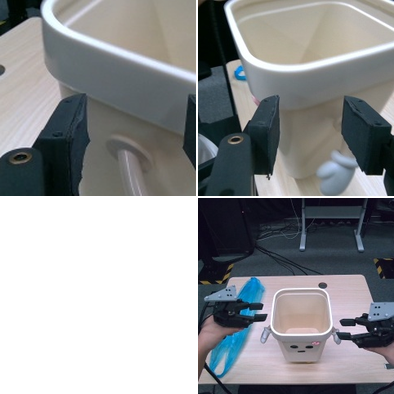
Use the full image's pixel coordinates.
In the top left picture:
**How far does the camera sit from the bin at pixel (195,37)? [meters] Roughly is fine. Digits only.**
0.26

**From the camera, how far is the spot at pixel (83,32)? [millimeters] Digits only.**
204

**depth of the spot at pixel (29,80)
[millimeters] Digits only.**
557

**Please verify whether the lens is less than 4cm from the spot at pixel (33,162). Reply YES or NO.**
NO

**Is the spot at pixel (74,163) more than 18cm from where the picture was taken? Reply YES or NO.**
NO

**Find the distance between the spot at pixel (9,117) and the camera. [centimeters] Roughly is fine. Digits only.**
48

